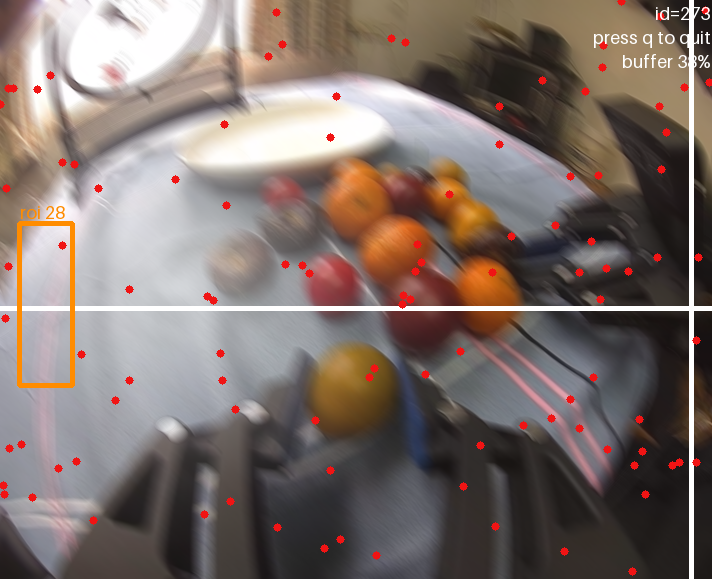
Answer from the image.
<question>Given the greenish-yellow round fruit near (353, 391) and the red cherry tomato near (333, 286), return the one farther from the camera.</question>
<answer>the red cherry tomato</answer>
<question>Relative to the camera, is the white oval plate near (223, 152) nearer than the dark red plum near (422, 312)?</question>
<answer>no</answer>
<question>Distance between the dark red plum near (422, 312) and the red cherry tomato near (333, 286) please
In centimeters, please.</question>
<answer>~4.6 cm</answer>
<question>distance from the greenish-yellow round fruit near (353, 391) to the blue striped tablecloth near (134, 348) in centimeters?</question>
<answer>~13.7 cm</answer>
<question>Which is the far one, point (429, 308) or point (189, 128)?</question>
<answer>point (189, 128)</answer>
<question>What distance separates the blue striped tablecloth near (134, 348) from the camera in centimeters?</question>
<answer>~12.6 cm</answer>
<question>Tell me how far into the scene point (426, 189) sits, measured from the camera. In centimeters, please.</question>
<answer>~20.0 cm</answer>
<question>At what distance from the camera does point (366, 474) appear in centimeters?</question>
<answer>~9.7 cm</answer>
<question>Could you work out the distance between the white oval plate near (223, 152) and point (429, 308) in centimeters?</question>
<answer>~31.5 cm</answer>
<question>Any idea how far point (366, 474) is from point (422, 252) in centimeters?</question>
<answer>~11.6 cm</answer>
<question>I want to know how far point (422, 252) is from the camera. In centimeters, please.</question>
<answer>~14.7 cm</answer>
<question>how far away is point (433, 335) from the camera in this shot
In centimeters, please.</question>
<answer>~11.9 cm</answer>
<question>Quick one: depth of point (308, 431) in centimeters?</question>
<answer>~10.9 cm</answer>
